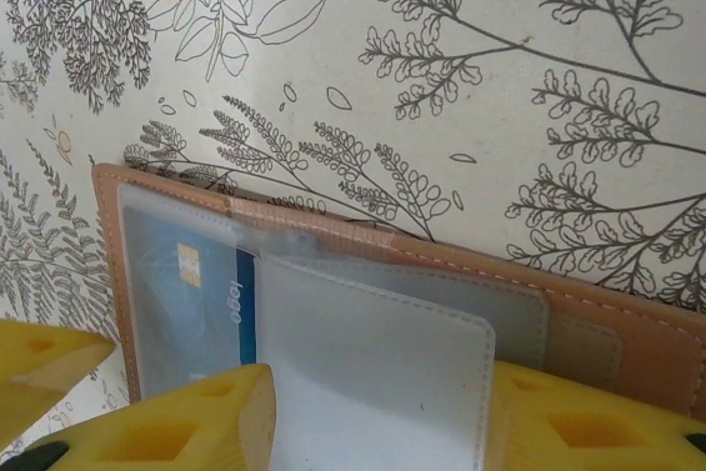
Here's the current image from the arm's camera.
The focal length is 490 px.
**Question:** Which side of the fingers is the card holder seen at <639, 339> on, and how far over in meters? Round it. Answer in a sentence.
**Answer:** The left-right offset of the card holder seen at <639, 339> with respect to the end effector is 0.04 metres right.

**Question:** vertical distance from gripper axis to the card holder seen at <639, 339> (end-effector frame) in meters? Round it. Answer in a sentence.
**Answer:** For the arm to point straight at the card holder seen at <639, 339>, its up/down shift in the gripper's own frame is 0.02 metres up.

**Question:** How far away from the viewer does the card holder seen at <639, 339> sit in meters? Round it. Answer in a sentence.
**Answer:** In this image, the depth of the card holder seen at <639, 339> is roughly 0.08 metres.

